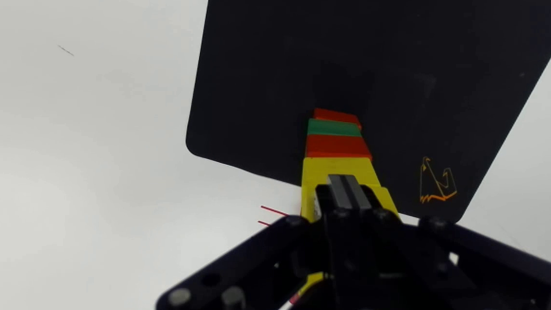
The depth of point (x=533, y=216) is 432 mm.
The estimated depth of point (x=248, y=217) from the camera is 477 mm.
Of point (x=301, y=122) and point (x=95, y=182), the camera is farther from point (x=95, y=182).
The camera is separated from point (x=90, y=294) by 557 mm.
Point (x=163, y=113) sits 440 mm from the camera.
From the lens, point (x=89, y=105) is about 447 mm away.
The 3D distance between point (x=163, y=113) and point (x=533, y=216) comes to 474 mm.
